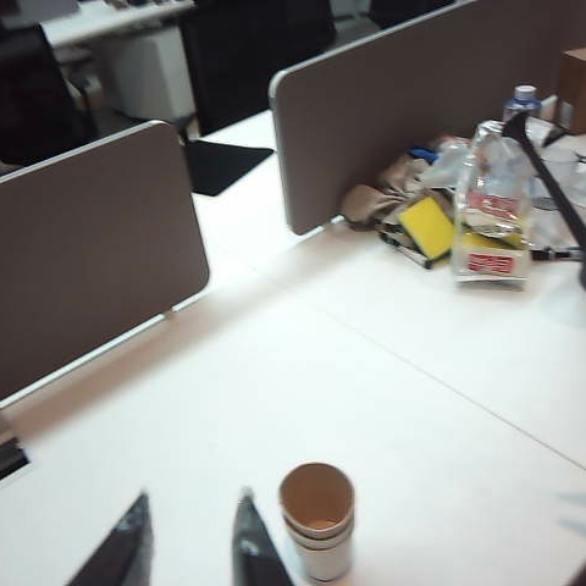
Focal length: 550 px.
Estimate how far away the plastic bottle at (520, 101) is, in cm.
96.2
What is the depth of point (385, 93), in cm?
108.4
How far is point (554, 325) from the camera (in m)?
0.853
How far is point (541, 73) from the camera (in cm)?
134.9
